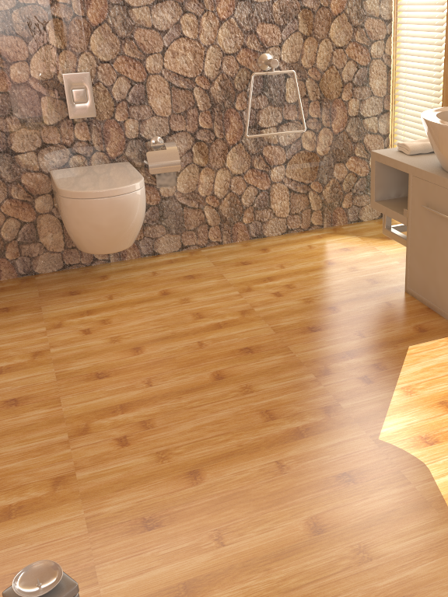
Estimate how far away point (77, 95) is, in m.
3.141
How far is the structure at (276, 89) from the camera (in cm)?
344.1
